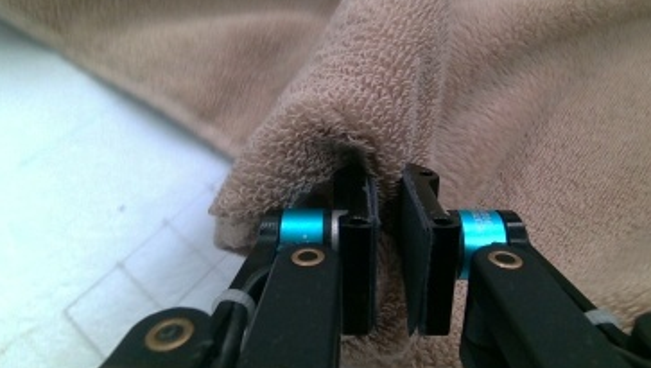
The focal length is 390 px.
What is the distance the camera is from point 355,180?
95 millimetres

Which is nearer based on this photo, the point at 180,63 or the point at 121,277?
the point at 121,277

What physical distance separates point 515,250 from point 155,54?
164mm

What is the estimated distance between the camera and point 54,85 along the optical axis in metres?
0.168

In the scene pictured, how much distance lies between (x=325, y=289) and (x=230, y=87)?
12.8 cm

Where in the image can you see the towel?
(520, 97)

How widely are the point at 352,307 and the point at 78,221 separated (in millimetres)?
111

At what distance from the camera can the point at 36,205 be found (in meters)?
0.142

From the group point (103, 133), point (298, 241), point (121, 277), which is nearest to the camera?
point (298, 241)

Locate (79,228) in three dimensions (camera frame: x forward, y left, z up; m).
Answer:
(0.139, 0.085, -0.016)

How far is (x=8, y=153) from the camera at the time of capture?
0.151 meters

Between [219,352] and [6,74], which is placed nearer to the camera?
[219,352]

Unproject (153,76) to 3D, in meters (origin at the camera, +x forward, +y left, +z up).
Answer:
(0.168, 0.073, 0.046)

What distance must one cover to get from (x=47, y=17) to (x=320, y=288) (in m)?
0.187

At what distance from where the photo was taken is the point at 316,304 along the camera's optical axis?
59 mm

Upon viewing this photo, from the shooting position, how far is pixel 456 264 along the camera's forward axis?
0.077 m

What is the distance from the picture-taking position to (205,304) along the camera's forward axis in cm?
13.0

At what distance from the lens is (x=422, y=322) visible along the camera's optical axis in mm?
79
